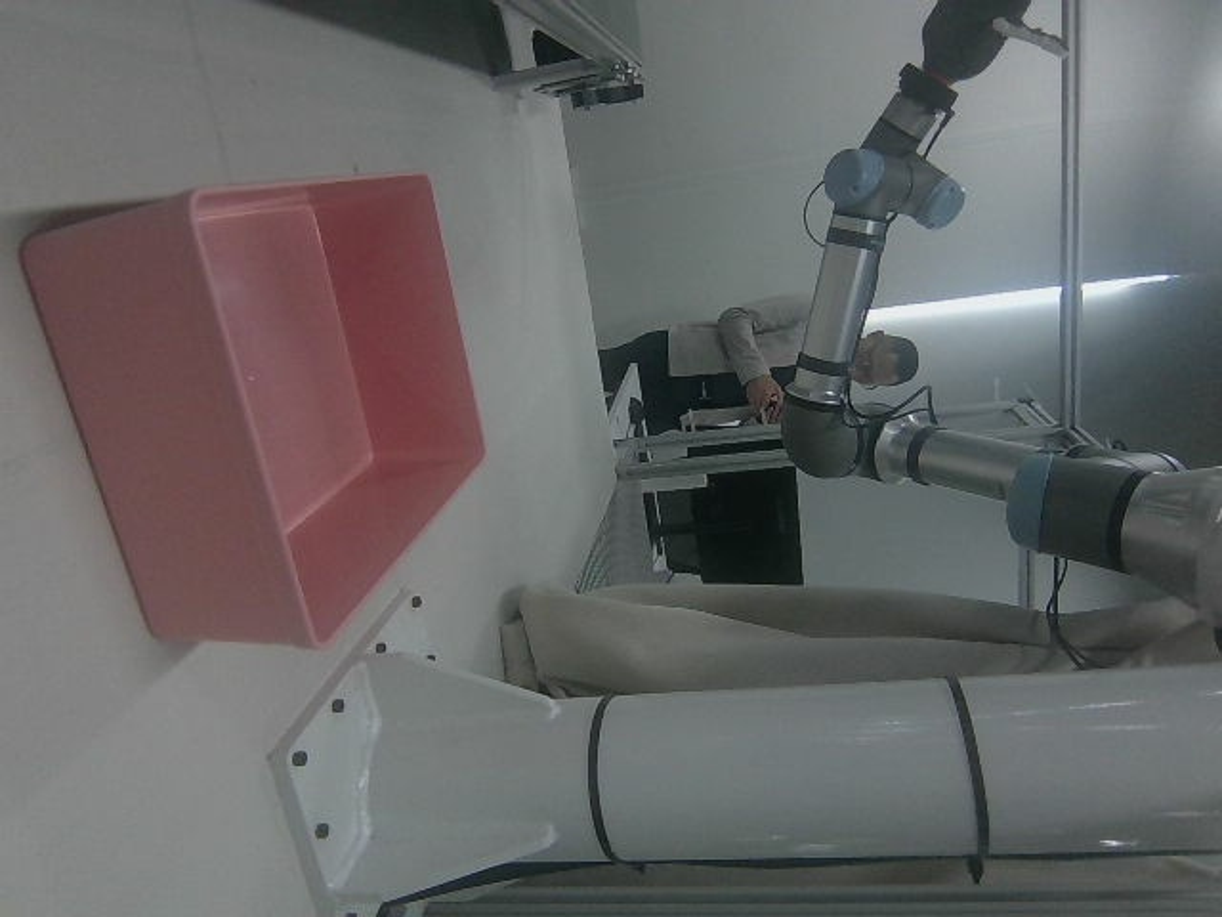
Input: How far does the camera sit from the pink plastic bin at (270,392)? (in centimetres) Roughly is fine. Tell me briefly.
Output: Estimated at 63 cm.
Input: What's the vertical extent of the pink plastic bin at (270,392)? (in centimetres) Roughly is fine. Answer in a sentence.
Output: I'd say 10 cm.
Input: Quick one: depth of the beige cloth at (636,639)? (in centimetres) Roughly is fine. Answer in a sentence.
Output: I'd estimate 102 cm.
